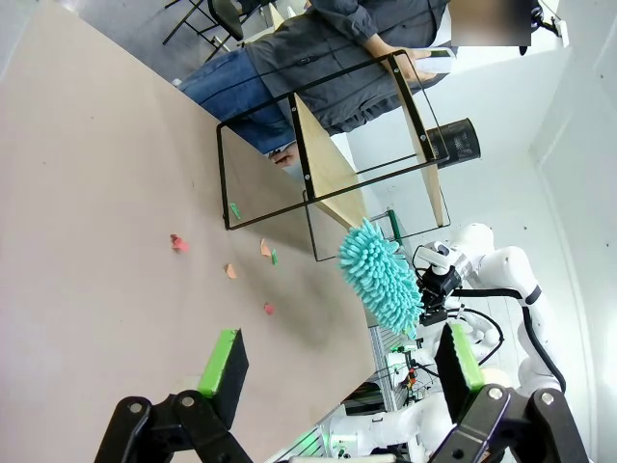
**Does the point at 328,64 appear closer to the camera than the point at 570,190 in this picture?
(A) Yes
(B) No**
A

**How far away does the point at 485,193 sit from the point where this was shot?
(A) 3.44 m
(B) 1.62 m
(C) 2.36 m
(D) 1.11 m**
A

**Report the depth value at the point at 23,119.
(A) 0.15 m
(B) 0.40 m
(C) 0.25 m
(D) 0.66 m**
C

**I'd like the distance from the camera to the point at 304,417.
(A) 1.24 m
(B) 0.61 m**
B

